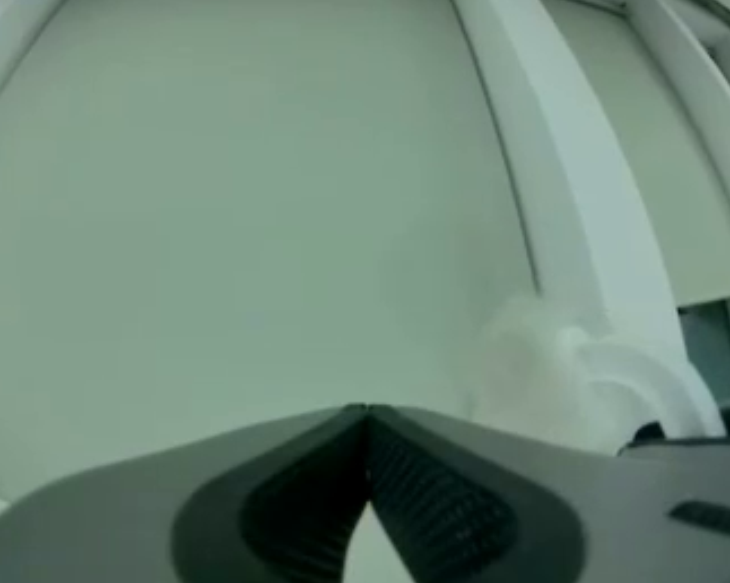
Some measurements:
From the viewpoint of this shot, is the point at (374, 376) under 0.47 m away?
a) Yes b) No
b
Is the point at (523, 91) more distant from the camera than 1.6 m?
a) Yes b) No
b
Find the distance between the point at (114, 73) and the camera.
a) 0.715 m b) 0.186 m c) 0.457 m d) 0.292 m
a
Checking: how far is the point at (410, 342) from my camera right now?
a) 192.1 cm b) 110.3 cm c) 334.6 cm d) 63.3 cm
d
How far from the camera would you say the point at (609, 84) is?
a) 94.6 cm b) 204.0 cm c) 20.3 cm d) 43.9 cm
a
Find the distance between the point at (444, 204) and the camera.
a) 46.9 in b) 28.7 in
b
